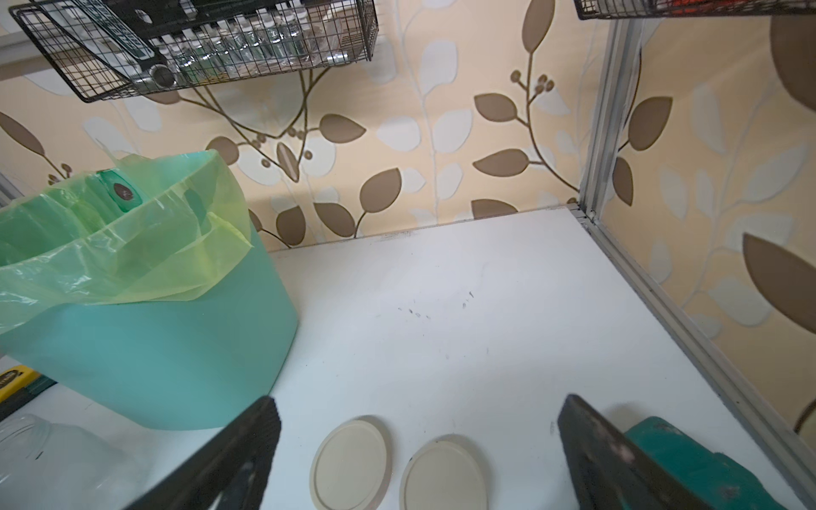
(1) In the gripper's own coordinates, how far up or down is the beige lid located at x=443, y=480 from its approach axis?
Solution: It's 21.9 cm down.
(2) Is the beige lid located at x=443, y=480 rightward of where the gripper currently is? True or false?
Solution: true
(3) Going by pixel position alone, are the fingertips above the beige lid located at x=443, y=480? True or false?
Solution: True.
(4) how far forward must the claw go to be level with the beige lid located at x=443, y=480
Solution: The beige lid located at x=443, y=480: 9.0 cm.
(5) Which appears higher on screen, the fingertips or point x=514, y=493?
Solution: In the image, the fingertips appear higher than point x=514, y=493.
